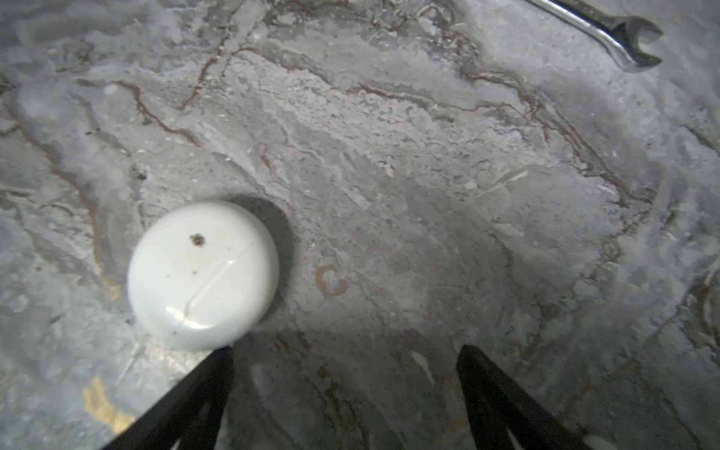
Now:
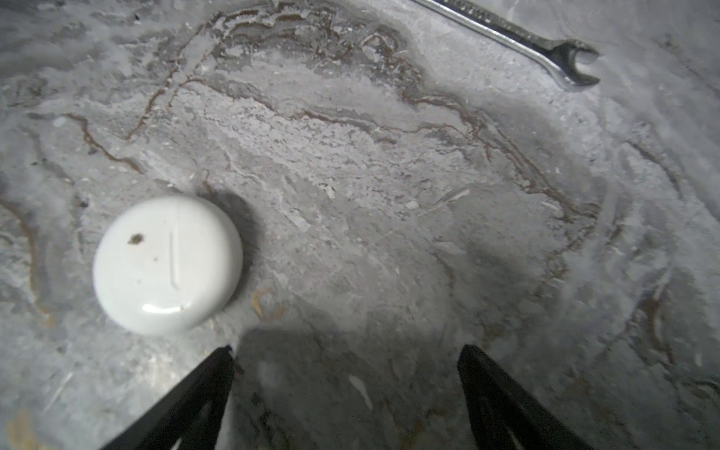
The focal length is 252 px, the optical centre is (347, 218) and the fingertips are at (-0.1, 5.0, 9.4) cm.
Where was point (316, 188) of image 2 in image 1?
[375, 165]
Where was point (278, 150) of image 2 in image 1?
[335, 125]
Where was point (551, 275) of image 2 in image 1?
[606, 258]
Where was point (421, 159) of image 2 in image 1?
[479, 139]
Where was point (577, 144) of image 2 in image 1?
[635, 127]
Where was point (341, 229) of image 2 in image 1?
[401, 208]
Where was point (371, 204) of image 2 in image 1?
[430, 183]
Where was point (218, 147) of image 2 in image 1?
[274, 120]
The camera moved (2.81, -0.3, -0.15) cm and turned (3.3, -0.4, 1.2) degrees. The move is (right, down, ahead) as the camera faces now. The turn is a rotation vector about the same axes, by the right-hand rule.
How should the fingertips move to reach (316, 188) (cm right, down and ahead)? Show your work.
Match in image 1: (375, 165)
Lens distortion: small
Corrected for the turn = (375, 165) rotated by (-3.3, 0.4, -1.2) degrees = (376, 179)
Parallax in x = 376 − 316 = 60 px
Pixels from centre = 376 − 347 = 29 px
Depth = (focal length × move right − pixels from centre × move ahead) ÷ parallax = (252 × 2.81 − 29 × (-0.15)) ÷ 60 = (708.12 − (-4.35)) ÷ 60 = 712.47 ÷ 60 = 11.9 cm
Right of the camera = (x − centre x) × depth ÷ focal length = (316 − 347) × 11.9 ÷ 252 = -1.5 cm
Down from the camera = (y − centre y) × depth ÷ focal length = (188 − 218) × 11.9 ÷ 252 = -1.4 cm
Offset = (right, down, depth) − fingertips = (-1.5, -1.4, 11.9) − (-0.1, 5.0, 9.4) = (-1.4, -6.4, 2.5) cm
Is that point where the fingertips would close? no
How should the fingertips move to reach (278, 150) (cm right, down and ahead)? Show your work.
Match in image 1: (335, 125)
Lens distortion: small
Corrected for the turn = (335, 125) rotated by (-3.3, 0.4, -1.2) degrees = (335, 141)
Parallax in x = 335 − 278 = 57 px
Pixels from centre = 335 − 347 = -12 px
Depth = (focal length × move right − pixels from centre × move ahead) ÷ parallax = (252 × 2.81 − (-12) × (-0.15)) ÷ 57 = (708.12 − 1.8) ÷ 57 = 706.32 ÷ 57 = 12.4 cm
Right of the camera = (x − centre x) × depth ÷ focal length = (278 − 347) × 12.4 ÷ 252 = -3.4 cm
Down from the camera = (y − centre y) × depth ÷ focal length = (150 − 218) × 12.4 ÷ 252 = -3.3 cm
Offset = (right, down, depth) − fingertips = (-3.4, -3.3, 12.4) − (-0.1, 5.0, 9.4) = (-3.3, -8.3, 3.0) cm
Is that point where the fingertips would close? no
